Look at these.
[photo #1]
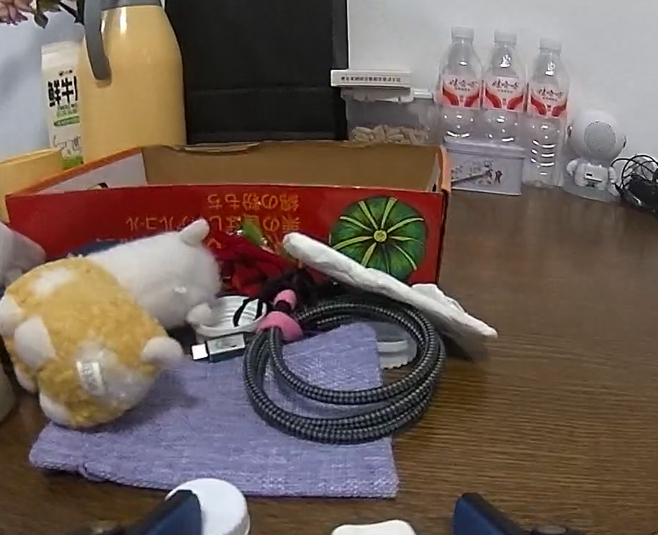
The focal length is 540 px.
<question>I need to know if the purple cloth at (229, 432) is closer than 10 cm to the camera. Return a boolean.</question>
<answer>False</answer>
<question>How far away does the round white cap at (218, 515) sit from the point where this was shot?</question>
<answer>15.4 cm.</answer>
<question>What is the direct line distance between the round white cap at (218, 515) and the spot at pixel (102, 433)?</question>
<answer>6.8 cm.</answer>
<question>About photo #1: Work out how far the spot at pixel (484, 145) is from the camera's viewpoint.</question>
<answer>64.7 cm.</answer>
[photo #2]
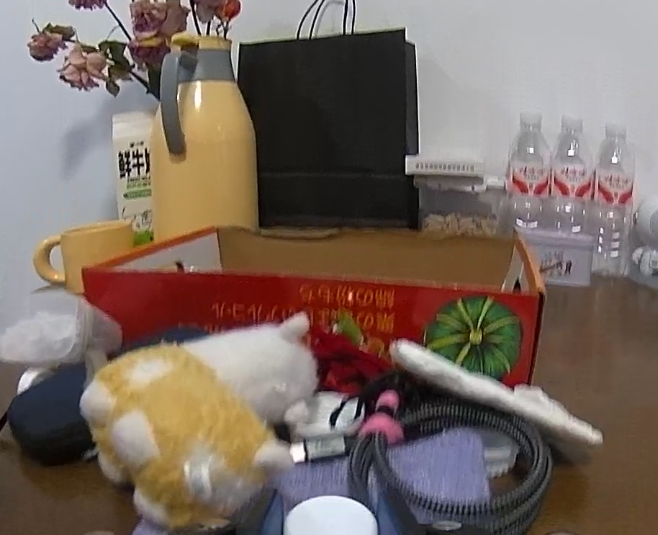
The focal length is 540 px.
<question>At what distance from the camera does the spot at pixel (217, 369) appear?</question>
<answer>23.1 cm.</answer>
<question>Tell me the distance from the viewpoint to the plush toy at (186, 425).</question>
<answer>17.1 cm.</answer>
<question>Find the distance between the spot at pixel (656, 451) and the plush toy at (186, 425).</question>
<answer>24.8 cm.</answer>
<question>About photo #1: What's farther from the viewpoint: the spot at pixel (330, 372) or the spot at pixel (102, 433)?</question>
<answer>The spot at pixel (330, 372).</answer>
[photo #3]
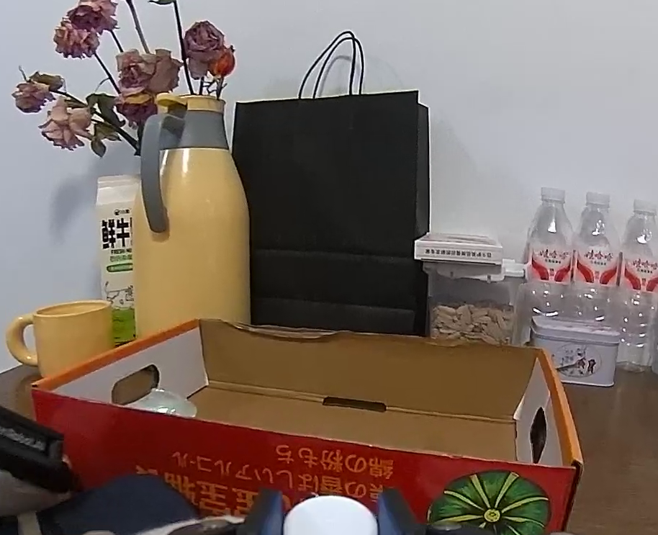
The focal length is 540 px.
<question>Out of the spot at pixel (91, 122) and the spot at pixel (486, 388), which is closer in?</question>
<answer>The spot at pixel (486, 388).</answer>
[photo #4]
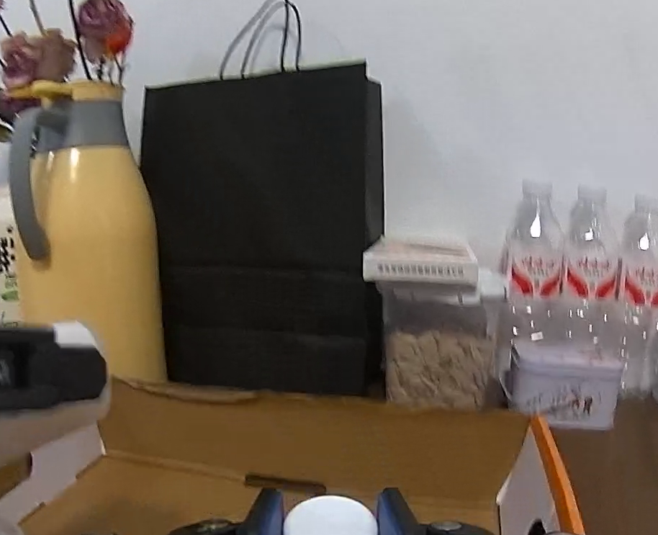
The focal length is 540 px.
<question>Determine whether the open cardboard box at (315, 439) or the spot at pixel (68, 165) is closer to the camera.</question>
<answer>The open cardboard box at (315, 439).</answer>
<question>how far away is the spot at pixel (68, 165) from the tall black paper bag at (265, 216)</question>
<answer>19.3 cm.</answer>
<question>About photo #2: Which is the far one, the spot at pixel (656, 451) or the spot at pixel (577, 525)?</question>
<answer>The spot at pixel (656, 451).</answer>
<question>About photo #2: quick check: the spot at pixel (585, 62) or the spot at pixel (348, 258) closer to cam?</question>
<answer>The spot at pixel (348, 258).</answer>
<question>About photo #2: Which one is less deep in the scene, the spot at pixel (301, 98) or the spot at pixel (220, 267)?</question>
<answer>The spot at pixel (220, 267).</answer>
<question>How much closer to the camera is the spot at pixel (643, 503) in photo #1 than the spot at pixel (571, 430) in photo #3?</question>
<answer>8.2 cm.</answer>
